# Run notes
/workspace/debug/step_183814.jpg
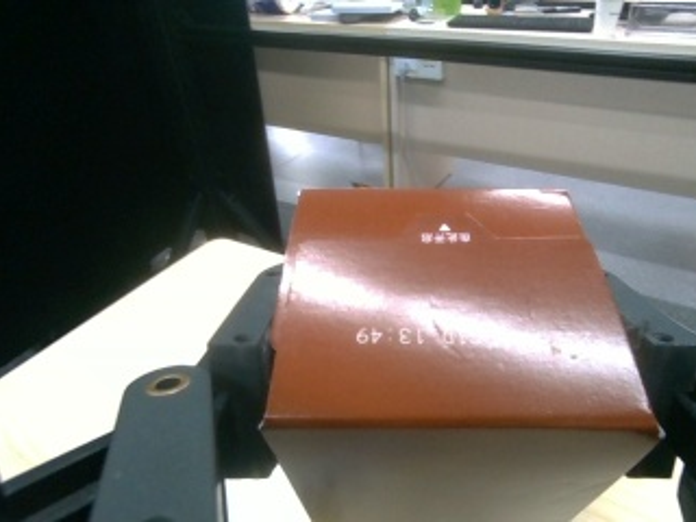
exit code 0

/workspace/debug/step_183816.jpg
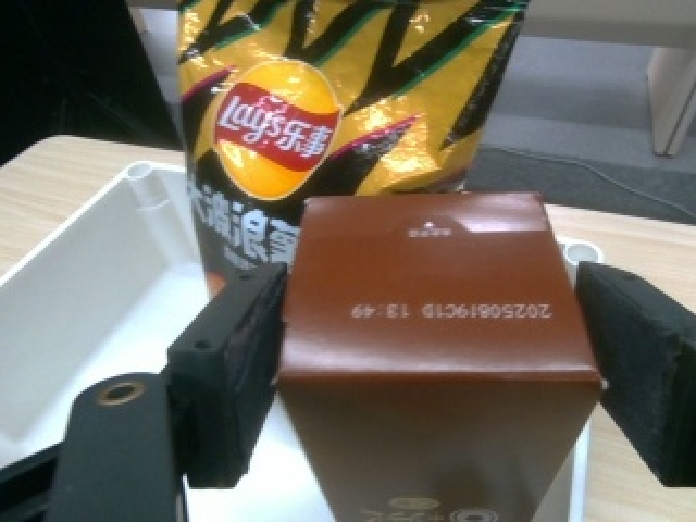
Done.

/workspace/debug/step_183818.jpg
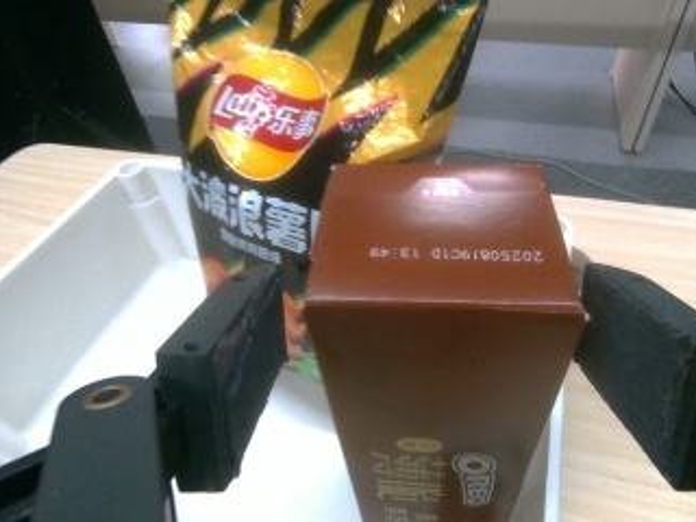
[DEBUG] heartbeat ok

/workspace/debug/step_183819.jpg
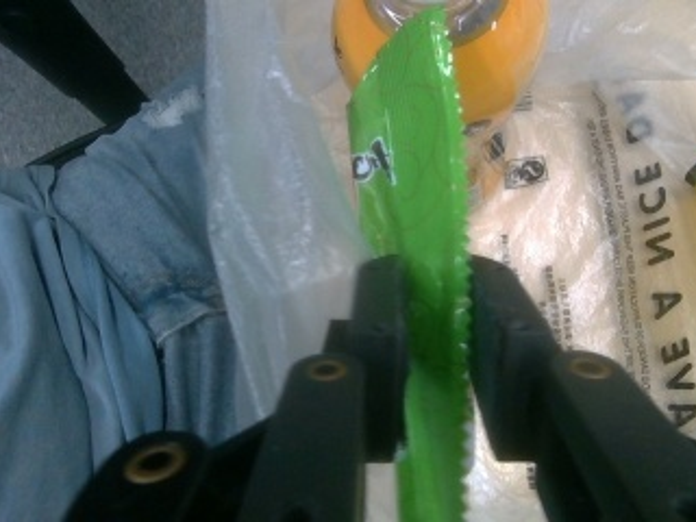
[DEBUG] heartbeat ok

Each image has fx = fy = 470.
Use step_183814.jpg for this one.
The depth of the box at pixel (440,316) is 0.07 meters.
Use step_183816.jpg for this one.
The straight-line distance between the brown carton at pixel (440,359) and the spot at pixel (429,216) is 0.03 meters.
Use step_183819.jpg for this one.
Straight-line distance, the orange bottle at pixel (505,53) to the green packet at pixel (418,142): 0.05 meters.
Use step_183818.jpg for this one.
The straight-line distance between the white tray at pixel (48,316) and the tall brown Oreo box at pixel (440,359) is 0.29 meters.
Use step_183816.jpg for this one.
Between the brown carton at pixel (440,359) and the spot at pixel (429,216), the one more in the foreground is the brown carton at pixel (440,359).
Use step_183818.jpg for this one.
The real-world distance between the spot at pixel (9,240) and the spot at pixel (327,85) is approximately 0.36 meters.
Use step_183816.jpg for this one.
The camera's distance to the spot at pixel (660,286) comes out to 0.30 meters.
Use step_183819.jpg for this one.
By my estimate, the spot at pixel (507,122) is 0.24 meters from the camera.
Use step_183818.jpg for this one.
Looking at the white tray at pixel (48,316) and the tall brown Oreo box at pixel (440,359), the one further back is the white tray.
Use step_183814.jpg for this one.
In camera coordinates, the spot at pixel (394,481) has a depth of 0.08 meters.
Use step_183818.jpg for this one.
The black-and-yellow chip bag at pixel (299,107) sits 0.20 meters from the camera.
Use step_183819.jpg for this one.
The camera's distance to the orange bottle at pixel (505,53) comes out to 0.11 meters.
